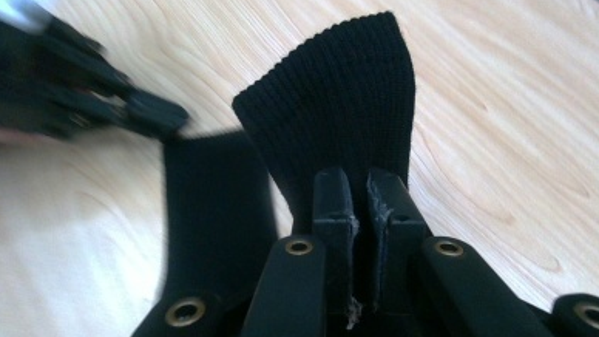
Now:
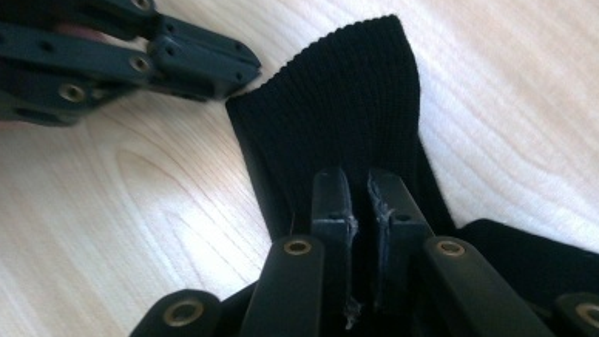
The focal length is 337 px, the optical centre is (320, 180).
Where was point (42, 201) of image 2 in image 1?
[10, 223]
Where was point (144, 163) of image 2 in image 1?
[95, 202]
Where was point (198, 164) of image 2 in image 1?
[133, 207]
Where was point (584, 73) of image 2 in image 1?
hidden
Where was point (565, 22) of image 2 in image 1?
hidden
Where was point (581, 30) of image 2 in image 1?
hidden
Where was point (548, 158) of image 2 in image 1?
hidden
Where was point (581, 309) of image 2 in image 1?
on the gripper
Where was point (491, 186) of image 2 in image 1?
hidden
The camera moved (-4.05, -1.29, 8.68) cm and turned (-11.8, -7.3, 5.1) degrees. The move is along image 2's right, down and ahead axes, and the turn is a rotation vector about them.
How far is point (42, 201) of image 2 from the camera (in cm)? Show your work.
In image 1: (10, 223)
Lens distortion: small
With the camera's turn undone = (10, 223) rotated by (11.8, 7.3, -5.1) degrees = (86, 175)
Disparity in x = 86 - 42 = 44 px
Pixels from centre = 86 - 320 = -234 px
Depth = (focal length * move right - pixels from centre * move ahead) / disparity = (337 * (-4.05) - (-234) * 8.68) / 44 = (-1364.85 - (-2031.12)) / 44 = 666.27 / 44 = 15.1 cm
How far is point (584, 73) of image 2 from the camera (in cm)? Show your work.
In image 1: hidden, so can't triangulate
Estimated depth ~ 14.3 cm
